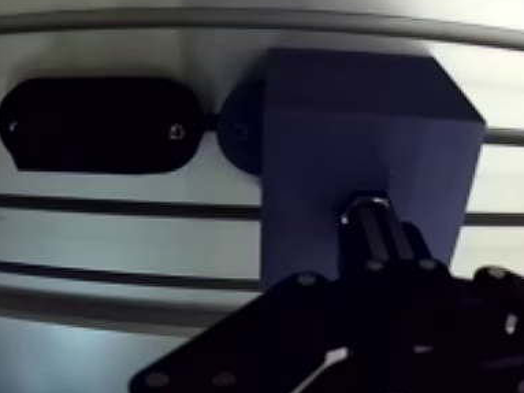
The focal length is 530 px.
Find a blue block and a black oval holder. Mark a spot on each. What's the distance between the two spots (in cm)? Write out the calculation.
Blue block: at (370, 134), depth ≈ 16.9 cm
Black oval holder: at (95, 123), depth ≈ 22.7 cm
Offset in the image plane ≈ 11.4 cm
Depth offset = 22.7 - 16.9 = 5.8 cm
Distance = √(offset in the image plane² + depth offset²) = √(11.4² + 5.8²) = 12.8 cm
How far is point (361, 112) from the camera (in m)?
0.17
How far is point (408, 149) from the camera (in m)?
0.17
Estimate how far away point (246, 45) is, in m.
0.23
